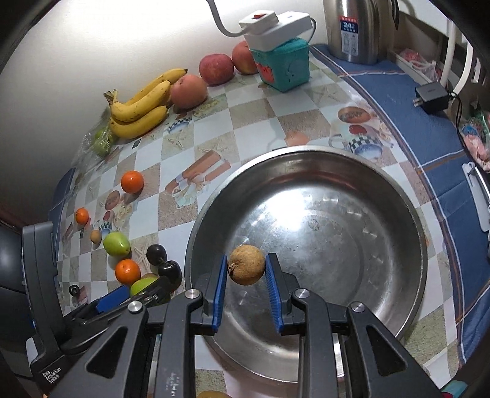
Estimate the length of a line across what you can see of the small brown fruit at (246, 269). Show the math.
Physical size: about 2.8 cm
Edge pixels: (246, 244), (246, 285)
Apparent size = 285 - 244 = 41 px
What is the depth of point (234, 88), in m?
0.310
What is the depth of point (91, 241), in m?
0.287
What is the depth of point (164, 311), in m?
0.069
